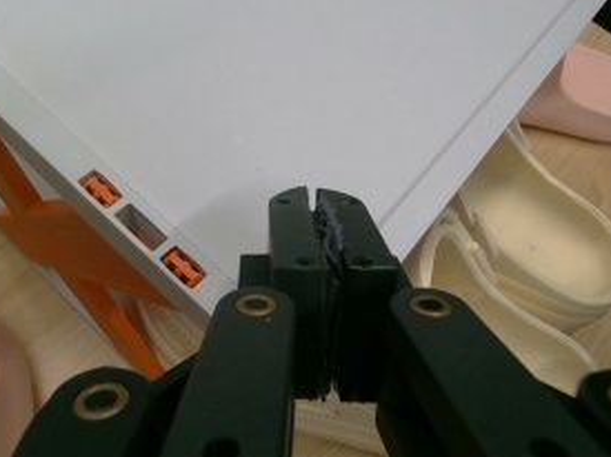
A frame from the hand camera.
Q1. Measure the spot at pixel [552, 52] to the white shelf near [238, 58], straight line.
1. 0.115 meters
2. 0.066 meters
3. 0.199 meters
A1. 1. 0.115 meters

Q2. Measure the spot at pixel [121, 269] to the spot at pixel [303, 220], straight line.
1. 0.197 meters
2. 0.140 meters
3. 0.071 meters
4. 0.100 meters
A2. 3. 0.071 meters

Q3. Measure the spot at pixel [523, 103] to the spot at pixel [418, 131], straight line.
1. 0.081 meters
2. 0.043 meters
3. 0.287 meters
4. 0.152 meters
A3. 2. 0.043 meters

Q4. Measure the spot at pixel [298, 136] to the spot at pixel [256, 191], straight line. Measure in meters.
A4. 0.022 meters

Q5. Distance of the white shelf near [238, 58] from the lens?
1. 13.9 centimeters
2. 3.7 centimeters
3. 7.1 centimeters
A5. 1. 13.9 centimeters

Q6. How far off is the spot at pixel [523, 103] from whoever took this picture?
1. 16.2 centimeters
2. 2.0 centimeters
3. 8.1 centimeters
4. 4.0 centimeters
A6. 1. 16.2 centimeters

